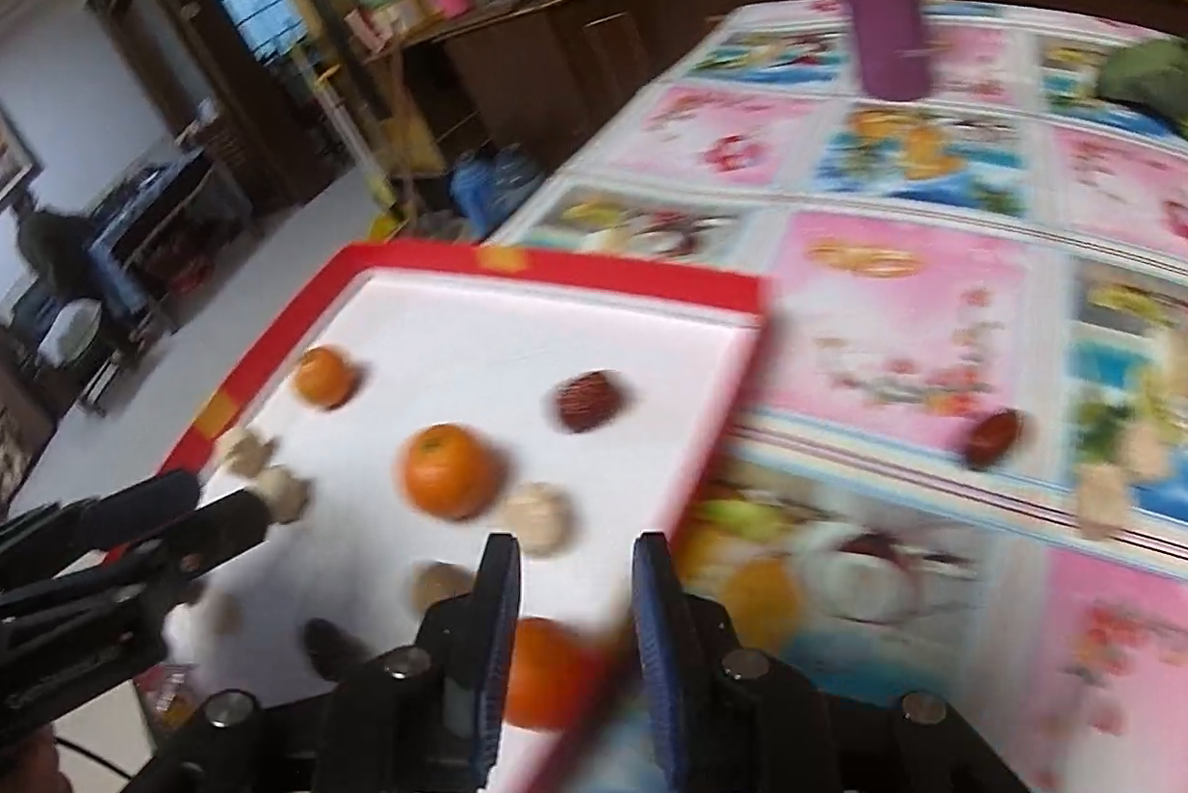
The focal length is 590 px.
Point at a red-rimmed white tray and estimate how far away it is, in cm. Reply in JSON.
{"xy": [452, 332], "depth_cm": 29.7}
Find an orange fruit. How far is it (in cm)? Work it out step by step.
Position in the image: (447, 471)
Opposite edges: (410, 438), (484, 507)
Size in the image = sqrt((484 - 410)**2 + (507 - 438)**2) = 101 px
True size ~ 3.7 cm
Depth = focal length * true size / size in the image = 590 * 3.7 / 101 = 21.6 cm
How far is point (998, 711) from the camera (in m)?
0.12
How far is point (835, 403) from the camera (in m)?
0.20
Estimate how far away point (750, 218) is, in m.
0.29
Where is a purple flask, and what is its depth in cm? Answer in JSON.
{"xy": [891, 59], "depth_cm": 30.9}
